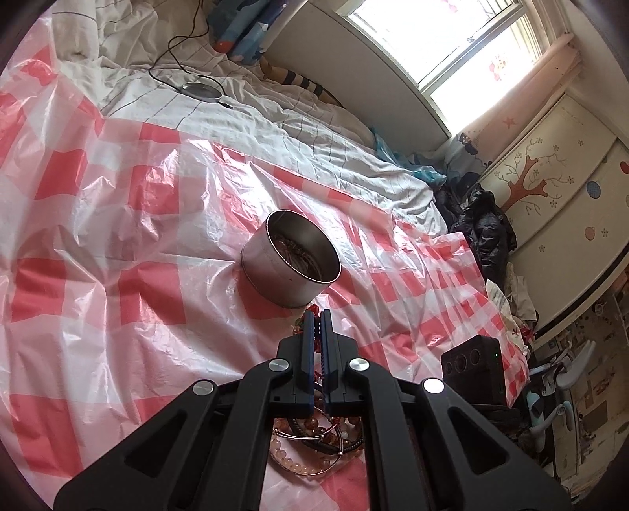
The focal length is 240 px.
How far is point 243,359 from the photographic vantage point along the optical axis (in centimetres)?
17.9

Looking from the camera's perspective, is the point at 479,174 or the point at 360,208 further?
the point at 479,174

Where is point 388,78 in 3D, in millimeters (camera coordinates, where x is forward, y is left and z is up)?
(903, -370, 860)

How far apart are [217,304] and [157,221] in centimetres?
9.7

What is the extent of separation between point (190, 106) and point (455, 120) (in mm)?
1503

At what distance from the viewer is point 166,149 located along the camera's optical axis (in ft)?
0.747

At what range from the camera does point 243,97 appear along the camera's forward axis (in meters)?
0.552

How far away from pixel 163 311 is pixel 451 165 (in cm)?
152.7

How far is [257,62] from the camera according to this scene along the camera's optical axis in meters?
0.656

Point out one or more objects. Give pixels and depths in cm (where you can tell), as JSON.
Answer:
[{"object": "round charger", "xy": [203, 91], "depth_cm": 41.9}, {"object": "decorated cupboard", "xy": [550, 188]}, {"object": "red-and-white checked plastic sheet", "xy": [118, 235], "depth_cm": 15.7}, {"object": "round metal tin", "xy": [293, 263]}]

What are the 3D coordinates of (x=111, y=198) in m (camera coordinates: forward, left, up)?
(0.156, 0.180, 0.051)

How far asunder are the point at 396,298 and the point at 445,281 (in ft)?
1.115

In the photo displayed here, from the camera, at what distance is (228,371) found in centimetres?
16.6

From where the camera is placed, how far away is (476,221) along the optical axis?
3.081ft

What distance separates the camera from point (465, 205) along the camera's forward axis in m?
1.031

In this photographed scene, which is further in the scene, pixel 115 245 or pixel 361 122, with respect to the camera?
pixel 361 122

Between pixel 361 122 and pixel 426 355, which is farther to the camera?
pixel 361 122

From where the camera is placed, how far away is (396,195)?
830mm
